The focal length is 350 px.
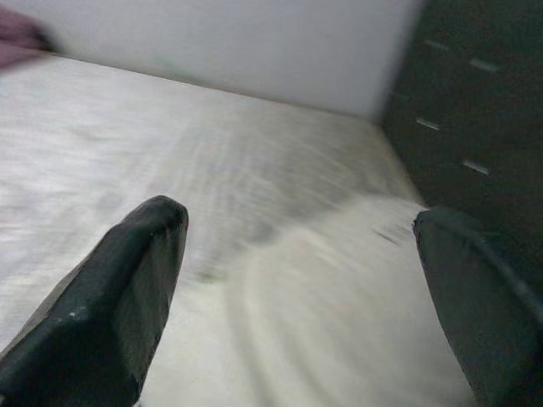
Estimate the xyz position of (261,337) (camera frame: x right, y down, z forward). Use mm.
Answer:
(-10, 128, 334)

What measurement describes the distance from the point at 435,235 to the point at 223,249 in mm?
565

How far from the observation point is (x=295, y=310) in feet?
1.179

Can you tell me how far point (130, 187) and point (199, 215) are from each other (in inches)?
6.52

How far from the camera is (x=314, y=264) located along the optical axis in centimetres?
42.5

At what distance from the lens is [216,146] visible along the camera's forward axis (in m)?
0.953

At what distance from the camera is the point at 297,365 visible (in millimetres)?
314

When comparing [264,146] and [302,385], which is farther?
[264,146]

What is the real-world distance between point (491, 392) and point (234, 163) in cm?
85.2

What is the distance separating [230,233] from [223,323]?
0.333 m

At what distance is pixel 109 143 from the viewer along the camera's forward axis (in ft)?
2.814

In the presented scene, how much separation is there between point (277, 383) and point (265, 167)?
65.6 centimetres

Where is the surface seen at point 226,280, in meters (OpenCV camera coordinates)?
(-0.052, 0.089, 0.405)

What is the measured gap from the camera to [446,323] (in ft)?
0.285

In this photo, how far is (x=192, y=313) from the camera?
1.208 ft

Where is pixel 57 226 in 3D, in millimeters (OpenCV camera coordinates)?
(-370, 39, 603)

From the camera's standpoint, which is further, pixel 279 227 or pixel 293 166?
pixel 293 166

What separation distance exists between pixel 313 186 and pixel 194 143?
1.115 ft

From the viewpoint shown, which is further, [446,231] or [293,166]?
[293,166]

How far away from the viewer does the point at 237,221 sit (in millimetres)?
711

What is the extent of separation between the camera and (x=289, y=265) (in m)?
0.422

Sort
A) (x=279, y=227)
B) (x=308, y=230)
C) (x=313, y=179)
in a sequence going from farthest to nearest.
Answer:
(x=313, y=179) > (x=279, y=227) > (x=308, y=230)

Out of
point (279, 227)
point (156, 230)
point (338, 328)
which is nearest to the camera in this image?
point (156, 230)
